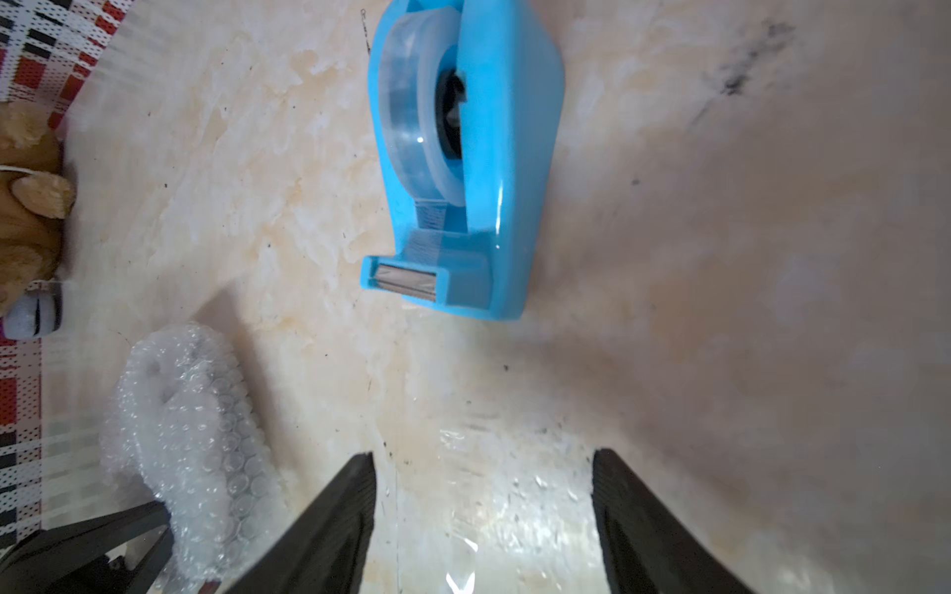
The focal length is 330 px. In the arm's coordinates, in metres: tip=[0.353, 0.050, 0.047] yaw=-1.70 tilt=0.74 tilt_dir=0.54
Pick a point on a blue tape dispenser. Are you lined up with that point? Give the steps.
Blue tape dispenser: pixel (467, 71)
Where the gripper would land if it went straight down: (524, 445)
Error right in the image ~ 0.002 m
Error up in the image ~ 0.109 m
Image right, in the arm's axes = (cos(yaw), sin(yaw)) = (cos(-1.70), sin(-1.70)) = (-0.129, -0.992)
Image up, in the arm's axes = (-sin(yaw), cos(yaw)) = (0.992, -0.129)
Move = error right * image right + error up * image up = 0.002 * (-0.129, -0.992) + 0.109 * (0.992, -0.129) = (0.108, -0.016) m
New position = tip + move = (0.353, 0.050) + (0.108, -0.016) = (0.461, 0.034) m
Length of the move = sqrt(0.108**2 + (-0.016)**2) = 0.109 m
Lined up (within 0.02 m)? 0.109 >= 0.02, so no
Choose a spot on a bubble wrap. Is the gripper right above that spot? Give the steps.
Bubble wrap: pixel (183, 438)
Where the gripper would land if it went straight down: (524, 445)
Error right in the image ~ -0.191 m
Error up in the image ~ -0.019 m (measured in the arm's xy plane; from this camera angle, the point appears above the landing spot)
Image right, in the arm's axes = (cos(yaw), sin(yaw)) = (cos(-1.70), sin(-1.70)) = (-0.129, -0.992)
Image up, in the arm's axes = (-sin(yaw), cos(yaw)) = (0.992, -0.129)
Move = error right * image right + error up * image up = -0.191 * (-0.129, -0.992) + (-0.019) * (0.992, -0.129) = (0.006, 0.192) m
New position = tip + move = (0.353, 0.050) + (0.006, 0.192) = (0.359, 0.242) m
Length of the move = sqrt(0.006**2 + 0.192**2) = 0.192 m
Lined up (within 0.02 m)? 0.192 >= 0.02, so no
